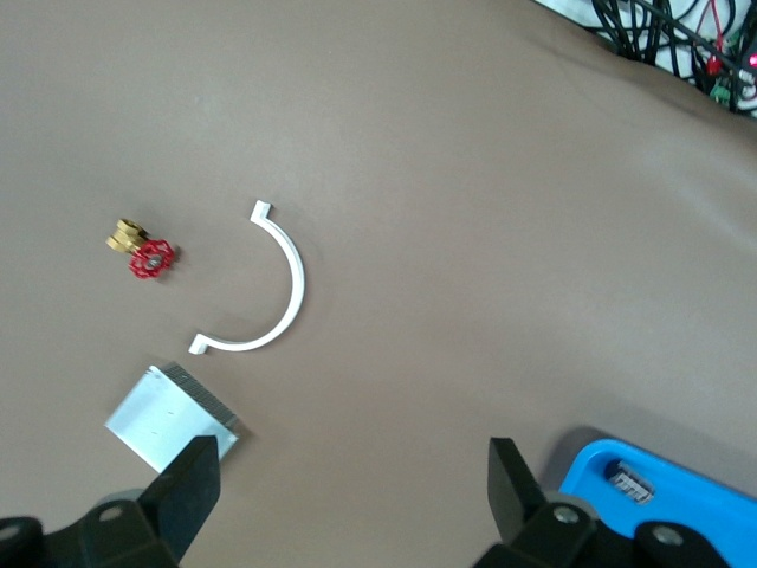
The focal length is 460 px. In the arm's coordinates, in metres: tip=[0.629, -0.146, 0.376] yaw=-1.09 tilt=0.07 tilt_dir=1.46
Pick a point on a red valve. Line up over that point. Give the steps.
Red valve: pixel (154, 257)
Spot straight below the gripper: (391, 324)
Error right in the image ≈ -0.269 m
Error up in the image ≈ 0.085 m
Image right, in the arm's axes = (cos(yaw), sin(yaw)) = (cos(-1.09), sin(-1.09)) = (0.462, -0.887)
Image up, in the arm's axes = (-sin(yaw), cos(yaw)) = (0.887, 0.462)
Move = error right × image right + error up × image up = -0.269 × (0.462, -0.887) + 0.085 × (0.887, 0.462) = (-0.049, 0.278) m
Goal = tip + move = (0.629, -0.146) + (-0.049, 0.278) = (0.580, 0.132) m
Distance to move = √((-0.049)² + 0.278²) = 0.282 m
Lined up before moving (within 0.02 m)? 0.282 ≥ 0.02, so no
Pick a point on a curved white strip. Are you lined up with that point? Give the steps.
Curved white strip: pixel (204, 342)
Spot straight below the gripper: (391, 324)
Error right in the image ≈ -0.222 m
Error up in the image ≈ -0.016 m
Image right, in the arm's axes = (cos(yaw), sin(yaw)) = (cos(-1.09), sin(-1.09)) = (0.462, -0.887)
Image up, in the arm's axes = (-sin(yaw), cos(yaw)) = (0.887, 0.462)
Move = error right × image right + error up × image up = -0.222 × (0.462, -0.887) + (-0.016) × (0.887, 0.462) = (-0.117, 0.190) m
Goal = tip + move = (0.629, -0.146) + (-0.117, 0.190) = (0.512, 0.044) m
Distance to move = √((-0.117)² + 0.190²) = 0.223 m
Lined up (within 0.02 m)? 0.223 ≥ 0.02, so no
